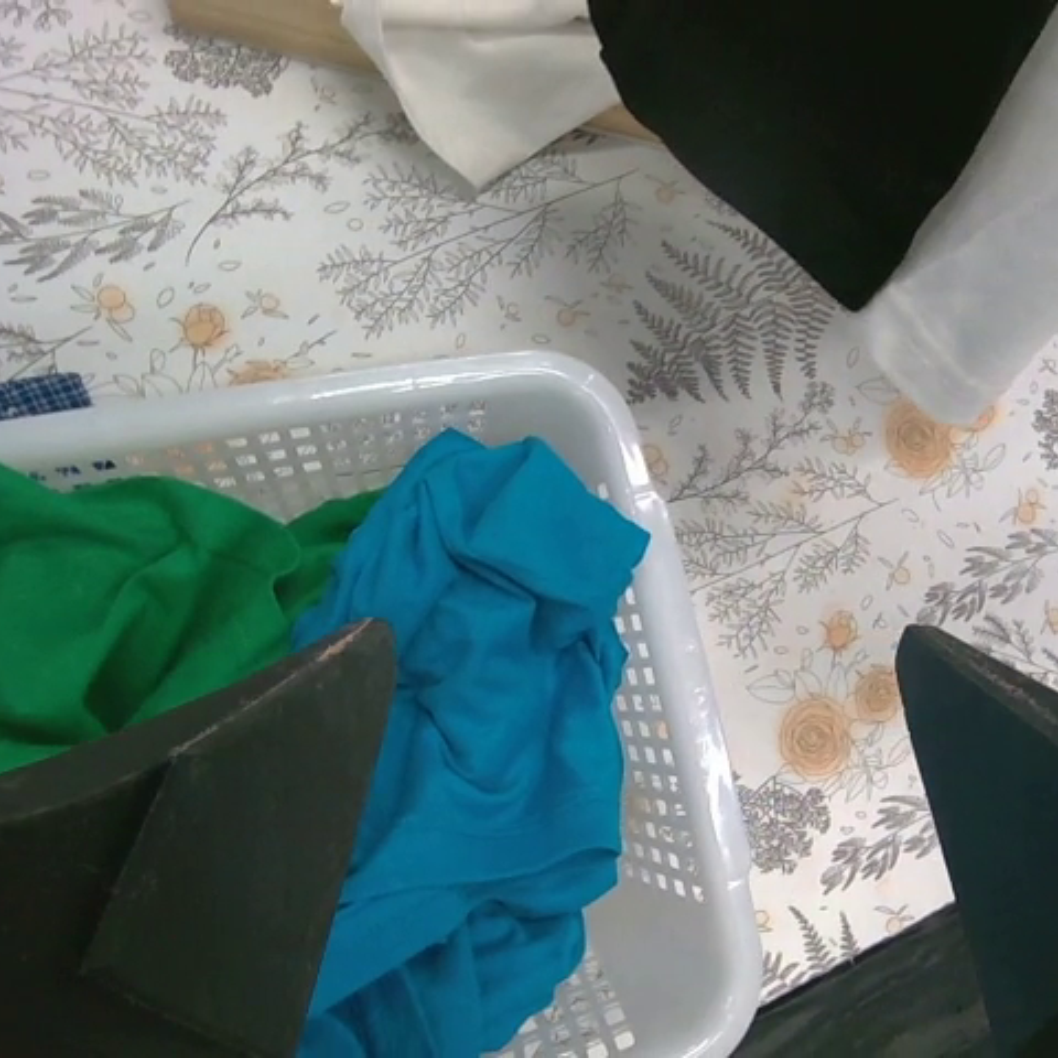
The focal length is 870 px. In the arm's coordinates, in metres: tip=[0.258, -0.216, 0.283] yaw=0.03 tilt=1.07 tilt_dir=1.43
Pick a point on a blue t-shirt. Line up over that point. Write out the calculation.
Blue t-shirt: pixel (492, 662)
Spot straight below the gripper: (510, 663)
Offset right in the picture ≈ -0.006 m
Offset up in the picture ≈ 0.000 m
Picture right, in the arm's axes = (cos(yaw), sin(yaw)) = (cos(0.03), sin(0.03)) = (1.000, 0.030)
Picture up, in the arm's axes = (-sin(yaw), cos(yaw)) = (-0.030, 1.000)
Move = offset right * picture right + offset up * picture up = -0.006 * (1.000, 0.030) + 0.000 * (-0.030, 1.000) = (-0.006, 0.000) m
Goal = tip + move = (0.258, -0.216) + (-0.006, 0.000) = (0.252, -0.216) m
Distance to move = sqrt((-0.006)^2 + 0.000^2) = 0.006 m
Lined up before the move (within 0.02 m)? 0.006 < 0.02, so yes
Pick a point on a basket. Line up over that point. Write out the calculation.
Basket: pixel (693, 794)
Spot straight below the gripper: (510, 663)
Offset right in the picture ≈ 0.067 m
Offset up in the picture ≈ -0.046 m
Picture right, in the arm's axes = (cos(yaw), sin(yaw)) = (cos(0.03), sin(0.03)) = (1.000, 0.030)
Picture up, in the arm's axes = (-sin(yaw), cos(yaw)) = (-0.030, 1.000)
Move = offset right * picture right + offset up * picture up = 0.067 * (1.000, 0.030) + (-0.046) * (-0.030, 1.000) = (0.068, -0.044) m
Goal = tip + move = (0.258, -0.216) + (0.068, -0.044) = (0.326, -0.260) m
Distance to move = sqrt(0.068^2 + (-0.044)^2) = 0.081 m
Lined up before the move (within 0.02 m)? 0.081 >= 0.02, so no
